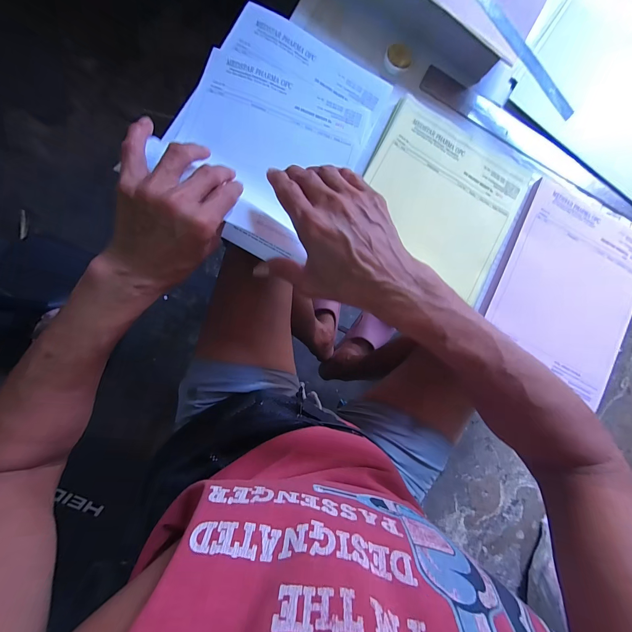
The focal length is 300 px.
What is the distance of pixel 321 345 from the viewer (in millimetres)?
801

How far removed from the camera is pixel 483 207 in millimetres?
422

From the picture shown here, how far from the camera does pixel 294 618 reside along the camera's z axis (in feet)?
0.482

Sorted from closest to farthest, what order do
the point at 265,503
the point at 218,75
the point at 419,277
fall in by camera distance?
the point at 265,503 < the point at 419,277 < the point at 218,75

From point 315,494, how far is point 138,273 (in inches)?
9.15

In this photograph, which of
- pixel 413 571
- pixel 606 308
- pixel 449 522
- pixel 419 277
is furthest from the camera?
pixel 449 522

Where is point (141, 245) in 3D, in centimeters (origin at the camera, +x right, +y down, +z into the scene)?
(-14.4, -5.9, 24.6)

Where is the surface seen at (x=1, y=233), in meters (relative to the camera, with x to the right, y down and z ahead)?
(-1.082, -0.284, 1.022)

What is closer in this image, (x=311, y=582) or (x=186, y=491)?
(x=311, y=582)

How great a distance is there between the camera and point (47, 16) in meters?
1.010

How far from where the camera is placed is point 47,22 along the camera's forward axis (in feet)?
3.328

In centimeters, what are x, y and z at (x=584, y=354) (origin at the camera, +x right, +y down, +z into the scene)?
(38.6, 5.6, 42.7)

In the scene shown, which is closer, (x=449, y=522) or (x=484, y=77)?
(x=484, y=77)

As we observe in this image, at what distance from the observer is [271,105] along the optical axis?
1.240 feet

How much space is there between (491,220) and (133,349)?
1.212 meters

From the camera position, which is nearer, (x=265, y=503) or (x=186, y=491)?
(x=265, y=503)

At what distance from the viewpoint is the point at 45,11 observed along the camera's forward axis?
100.2 cm

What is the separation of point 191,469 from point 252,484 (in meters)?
0.165

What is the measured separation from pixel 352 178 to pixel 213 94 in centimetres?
24.4

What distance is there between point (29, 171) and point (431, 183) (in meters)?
1.379

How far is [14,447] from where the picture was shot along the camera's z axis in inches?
9.95

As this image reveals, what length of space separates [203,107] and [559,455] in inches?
20.58

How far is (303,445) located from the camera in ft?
1.193
